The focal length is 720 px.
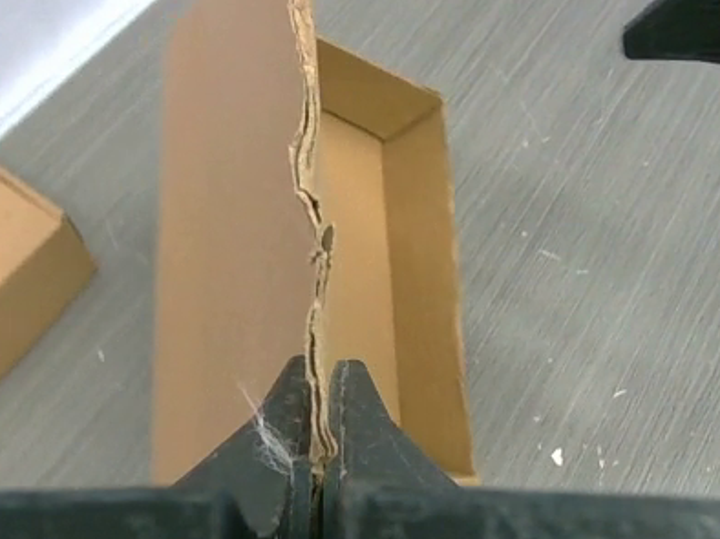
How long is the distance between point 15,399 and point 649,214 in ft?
1.61

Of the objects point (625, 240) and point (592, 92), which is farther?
point (592, 92)

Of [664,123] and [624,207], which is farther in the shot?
[664,123]

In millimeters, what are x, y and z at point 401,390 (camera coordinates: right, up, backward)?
(27, -80, -476)

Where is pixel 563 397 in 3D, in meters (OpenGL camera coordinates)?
(0.138, -0.087, -0.493)

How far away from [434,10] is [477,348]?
33.9 centimetres

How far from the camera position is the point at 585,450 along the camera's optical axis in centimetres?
47.6

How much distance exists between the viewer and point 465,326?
519mm

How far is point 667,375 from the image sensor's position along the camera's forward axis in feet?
1.65

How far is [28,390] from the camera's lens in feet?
1.59

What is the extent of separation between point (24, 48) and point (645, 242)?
0.54 metres

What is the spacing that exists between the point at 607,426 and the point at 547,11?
0.39 meters

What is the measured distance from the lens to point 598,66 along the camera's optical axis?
2.104 feet

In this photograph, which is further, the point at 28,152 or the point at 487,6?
the point at 487,6

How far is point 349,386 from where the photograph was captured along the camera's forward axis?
0.12 metres

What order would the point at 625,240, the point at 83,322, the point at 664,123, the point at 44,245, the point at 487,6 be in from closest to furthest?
1. the point at 44,245
2. the point at 83,322
3. the point at 625,240
4. the point at 664,123
5. the point at 487,6

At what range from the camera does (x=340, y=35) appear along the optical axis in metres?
0.65

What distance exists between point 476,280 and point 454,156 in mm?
115

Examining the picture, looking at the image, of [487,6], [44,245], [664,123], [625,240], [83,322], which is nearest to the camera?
[44,245]

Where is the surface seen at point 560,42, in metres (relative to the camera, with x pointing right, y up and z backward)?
(0.179, 0.203, -0.654)

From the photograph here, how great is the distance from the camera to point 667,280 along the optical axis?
0.54 m

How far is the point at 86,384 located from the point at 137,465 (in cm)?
7.1

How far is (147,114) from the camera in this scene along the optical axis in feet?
1.99
